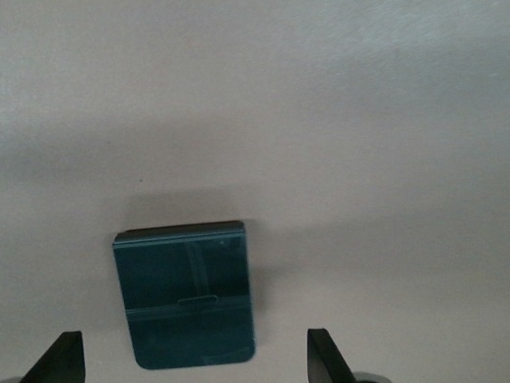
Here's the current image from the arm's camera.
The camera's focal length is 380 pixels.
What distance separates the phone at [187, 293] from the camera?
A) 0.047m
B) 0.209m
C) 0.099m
B
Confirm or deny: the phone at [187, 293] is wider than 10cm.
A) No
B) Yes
A
